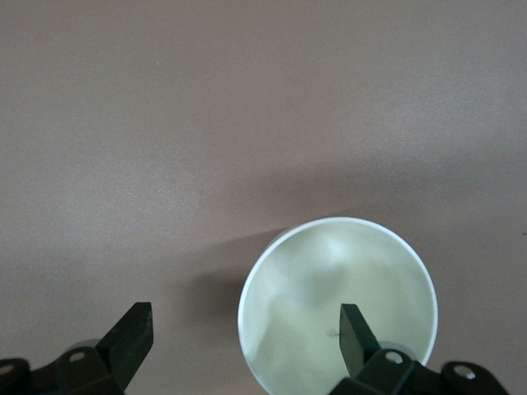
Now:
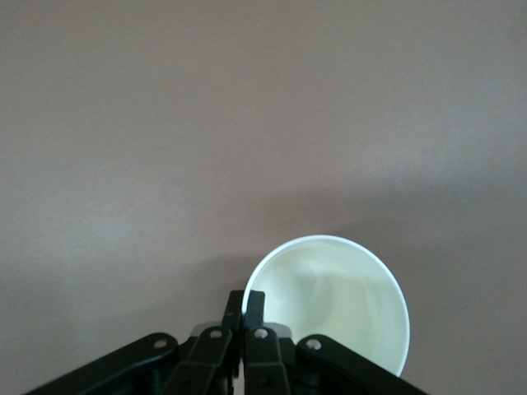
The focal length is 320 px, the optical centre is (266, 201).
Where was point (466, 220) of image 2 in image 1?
out of view
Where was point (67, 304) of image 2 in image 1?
[76, 236]
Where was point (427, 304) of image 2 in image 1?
[482, 230]
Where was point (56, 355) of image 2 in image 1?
[68, 292]
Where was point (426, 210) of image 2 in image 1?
[482, 123]
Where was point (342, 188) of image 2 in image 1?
[385, 98]
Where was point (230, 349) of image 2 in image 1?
on the gripper
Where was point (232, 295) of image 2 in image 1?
on the gripper
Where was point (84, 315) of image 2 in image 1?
[96, 248]
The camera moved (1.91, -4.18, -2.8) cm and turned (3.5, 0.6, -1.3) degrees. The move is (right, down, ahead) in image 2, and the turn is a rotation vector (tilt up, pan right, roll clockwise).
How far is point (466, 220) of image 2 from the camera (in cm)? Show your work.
Match in image 1: out of view, so can't triangulate
Depth by eye ≈ 23.8 cm
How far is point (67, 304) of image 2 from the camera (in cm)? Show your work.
Match in image 1: (76, 236)
Lens distortion: small
Corrected for the turn = (76, 236) rotated by (-3.5, -0.6, 1.3) degrees = (69, 252)
Disparity in y = 252 − 304 = -52 px
Pixels from centre = 252 − 201 = 51 px
Depth = (focal length × move down − pixels from centre × move ahead) ÷ disparity = (320 × (-4.18) − 51 × (-2.8)) ÷ (-52) = (-1337.6 − (-142.8)) ÷ (-52) = -1194.8 ÷ (-52) = 23.0 cm
